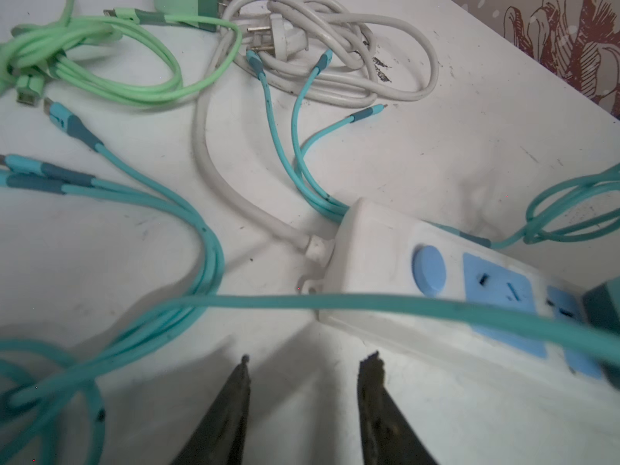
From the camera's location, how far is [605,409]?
0.348ft

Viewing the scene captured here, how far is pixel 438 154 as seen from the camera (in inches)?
7.99

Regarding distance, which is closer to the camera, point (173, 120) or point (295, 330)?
point (295, 330)

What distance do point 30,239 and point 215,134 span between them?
0.312 ft

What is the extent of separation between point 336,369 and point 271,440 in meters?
0.033

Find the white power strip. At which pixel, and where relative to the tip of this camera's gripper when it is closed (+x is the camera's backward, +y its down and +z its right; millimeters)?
(370,237), offset (-13, -47, 28)

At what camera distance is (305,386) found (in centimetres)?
10.4

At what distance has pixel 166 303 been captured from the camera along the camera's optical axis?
0.326ft

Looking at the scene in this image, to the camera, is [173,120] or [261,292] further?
[173,120]

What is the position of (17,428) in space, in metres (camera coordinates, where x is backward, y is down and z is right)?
(-0.077, 0.056, -0.089)

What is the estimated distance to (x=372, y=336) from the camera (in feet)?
0.369

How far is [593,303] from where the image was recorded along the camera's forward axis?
118mm

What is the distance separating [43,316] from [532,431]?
0.203 metres

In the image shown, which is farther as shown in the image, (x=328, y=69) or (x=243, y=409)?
(x=328, y=69)

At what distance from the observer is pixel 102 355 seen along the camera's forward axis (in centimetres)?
8.7

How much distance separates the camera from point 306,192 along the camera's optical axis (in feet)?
0.472

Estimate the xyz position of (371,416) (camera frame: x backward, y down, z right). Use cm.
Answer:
(-7.7, 4.9, 1.7)

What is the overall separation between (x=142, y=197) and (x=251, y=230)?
0.052m
